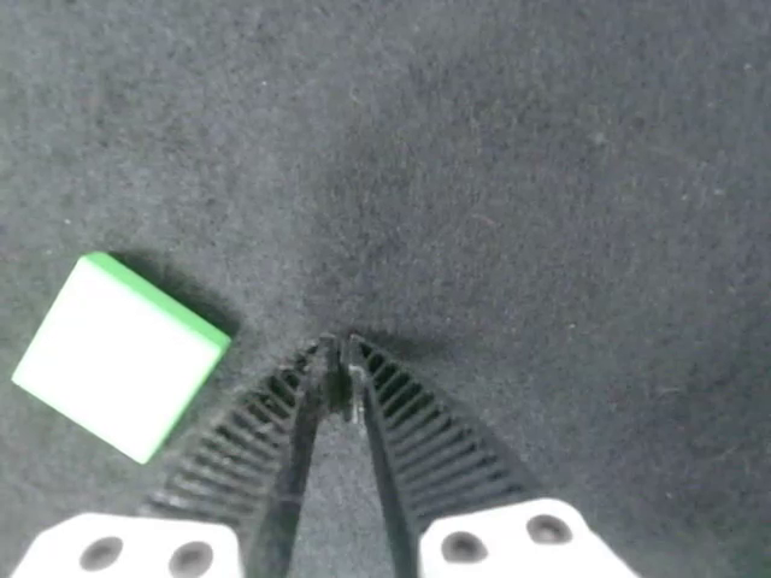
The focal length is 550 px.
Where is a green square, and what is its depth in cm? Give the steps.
Pixel: (118, 358)
Endpoints: (50, 311), (187, 403)
Apparent span = sqrt((187 - 50)**2 + (403 - 311)**2) = 165 px
Real span ~ 3.5 cm
Distance from the camera = focal length * real span / apparent span = 550 * 3.5 / 165 = 11.7 cm
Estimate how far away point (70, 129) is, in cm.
11.9
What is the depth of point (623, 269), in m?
0.116
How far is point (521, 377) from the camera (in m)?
0.122
